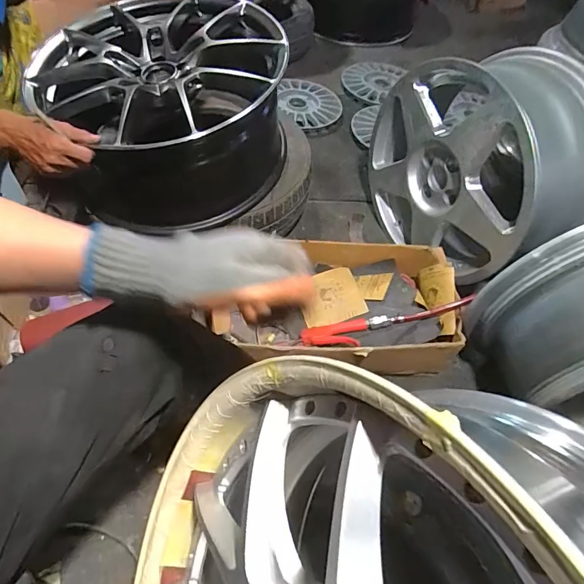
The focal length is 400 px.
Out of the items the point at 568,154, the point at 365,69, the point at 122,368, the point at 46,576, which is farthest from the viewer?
the point at 365,69

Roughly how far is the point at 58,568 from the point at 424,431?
628 mm

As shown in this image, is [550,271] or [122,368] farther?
[550,271]

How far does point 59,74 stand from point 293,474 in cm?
80.0

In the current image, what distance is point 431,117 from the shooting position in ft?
2.698

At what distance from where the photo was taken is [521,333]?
67.7cm

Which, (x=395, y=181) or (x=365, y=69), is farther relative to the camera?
(x=365, y=69)

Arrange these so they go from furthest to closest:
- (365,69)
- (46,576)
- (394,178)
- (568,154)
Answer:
(365,69) → (394,178) → (568,154) → (46,576)

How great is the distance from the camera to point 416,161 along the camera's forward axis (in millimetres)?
908

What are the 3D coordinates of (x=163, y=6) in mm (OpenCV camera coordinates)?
(-283, -629, 817)

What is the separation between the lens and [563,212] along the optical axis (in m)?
0.803

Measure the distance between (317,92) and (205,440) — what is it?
4.045 feet

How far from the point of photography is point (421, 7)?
200.7 centimetres

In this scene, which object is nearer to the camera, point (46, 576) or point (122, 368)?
point (122, 368)

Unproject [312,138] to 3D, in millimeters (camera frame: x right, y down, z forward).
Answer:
(60, -489, 1259)

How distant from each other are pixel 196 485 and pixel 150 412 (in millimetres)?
139

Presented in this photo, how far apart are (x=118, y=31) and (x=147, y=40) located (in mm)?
126

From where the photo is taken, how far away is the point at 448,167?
33.57 inches

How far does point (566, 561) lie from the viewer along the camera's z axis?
0.615 ft

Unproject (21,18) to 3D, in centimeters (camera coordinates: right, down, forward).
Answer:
(-57.8, -58.5, 76.0)

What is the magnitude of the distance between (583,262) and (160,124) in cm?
74.8

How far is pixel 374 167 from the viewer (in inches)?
40.28

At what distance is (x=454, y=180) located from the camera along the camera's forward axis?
2.779 feet
